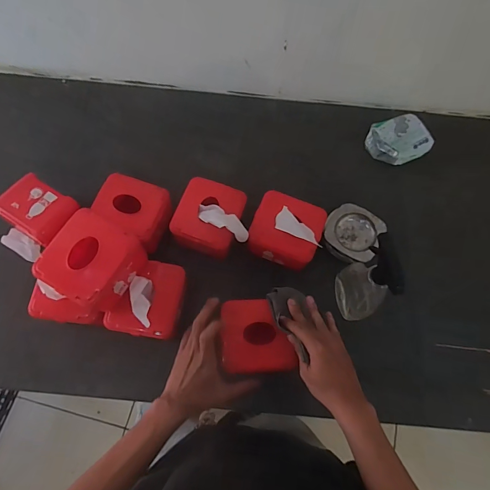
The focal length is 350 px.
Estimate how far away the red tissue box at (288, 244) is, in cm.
66.1
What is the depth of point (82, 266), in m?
0.507
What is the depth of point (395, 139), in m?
0.759
